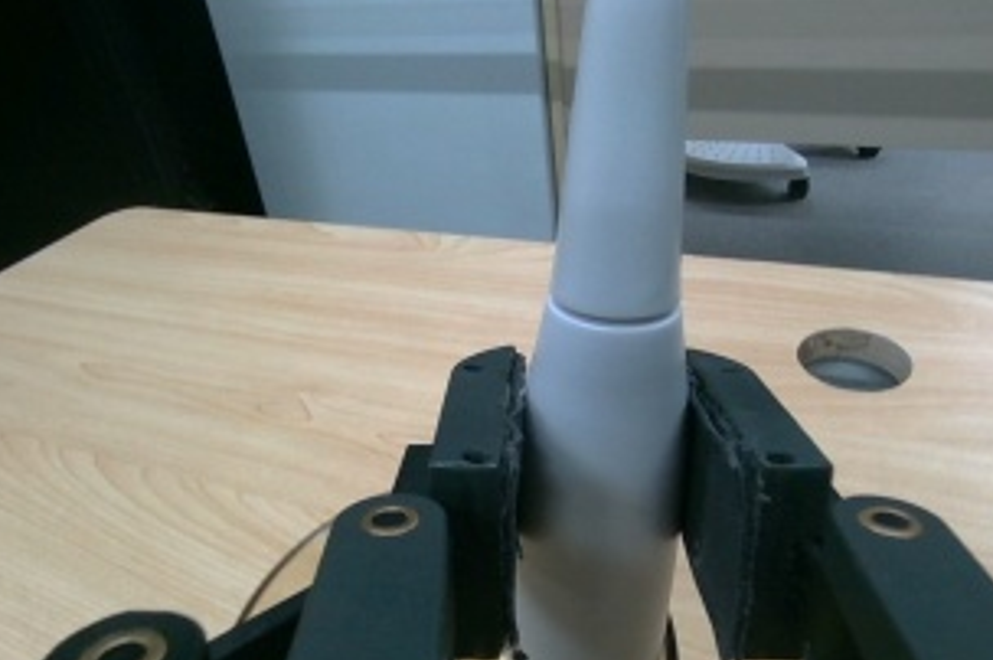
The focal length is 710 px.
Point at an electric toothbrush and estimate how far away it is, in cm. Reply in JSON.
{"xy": [605, 377], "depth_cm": 8.5}
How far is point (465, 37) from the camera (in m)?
1.30
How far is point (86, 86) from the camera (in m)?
1.25
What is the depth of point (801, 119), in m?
1.22
